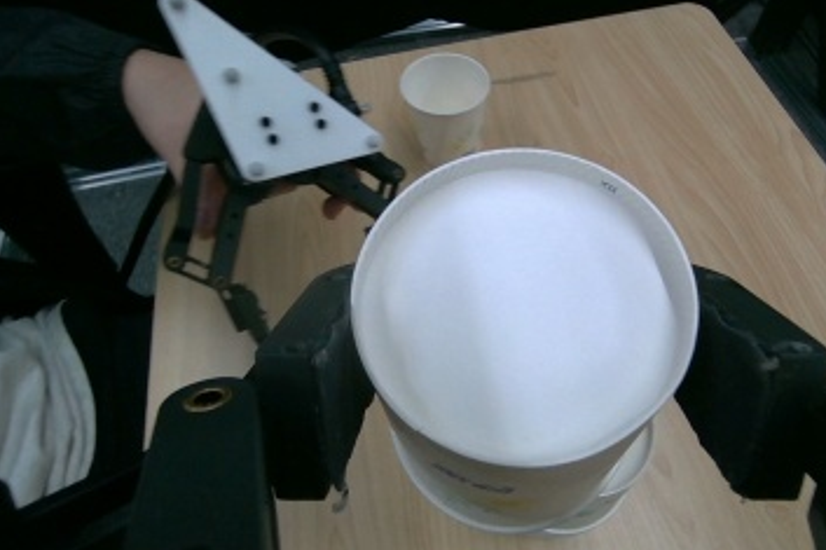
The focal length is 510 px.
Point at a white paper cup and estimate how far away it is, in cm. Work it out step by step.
Location: (445, 78)
Endpoints: (412, 117), (487, 90)
Size in pixels = sqrt((487 - 412)**2 + (117 - 90)**2) = 80 px
Actual size ~ 6.7 cm
Depth = focal length * actual size / size in pixels = 510 * 6.7 / 80 = 42.7 cm
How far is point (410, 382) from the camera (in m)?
0.079
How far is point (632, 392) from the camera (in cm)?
7.7
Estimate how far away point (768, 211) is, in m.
0.437
